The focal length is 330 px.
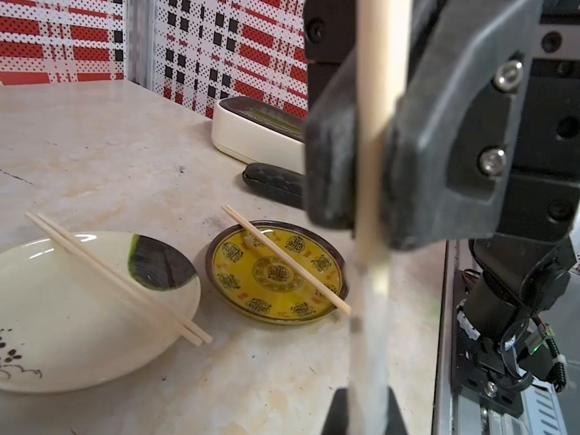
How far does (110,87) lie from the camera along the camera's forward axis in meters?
0.691

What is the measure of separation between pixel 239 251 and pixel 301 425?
0.600 feet

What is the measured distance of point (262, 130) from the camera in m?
0.529

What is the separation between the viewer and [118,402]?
0.246m

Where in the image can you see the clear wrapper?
(368, 329)

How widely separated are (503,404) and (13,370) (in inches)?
14.69

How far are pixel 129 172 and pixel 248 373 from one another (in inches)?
12.12

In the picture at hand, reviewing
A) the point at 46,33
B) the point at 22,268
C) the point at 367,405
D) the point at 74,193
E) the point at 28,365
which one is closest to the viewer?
the point at 367,405

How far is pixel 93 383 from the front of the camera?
246 millimetres

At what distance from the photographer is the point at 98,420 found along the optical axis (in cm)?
23.6

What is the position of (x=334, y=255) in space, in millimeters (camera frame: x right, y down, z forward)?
(56, 43, 399)

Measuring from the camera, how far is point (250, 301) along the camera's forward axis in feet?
1.081

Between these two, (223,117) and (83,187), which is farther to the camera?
(223,117)

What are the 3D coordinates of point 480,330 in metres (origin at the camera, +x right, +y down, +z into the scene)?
(0.208, 0.116, 0.332)

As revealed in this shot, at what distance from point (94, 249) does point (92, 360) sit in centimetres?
10.3

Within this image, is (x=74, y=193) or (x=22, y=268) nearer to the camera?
(x=22, y=268)

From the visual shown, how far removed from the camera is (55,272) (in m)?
0.316

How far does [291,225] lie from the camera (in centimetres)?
42.6
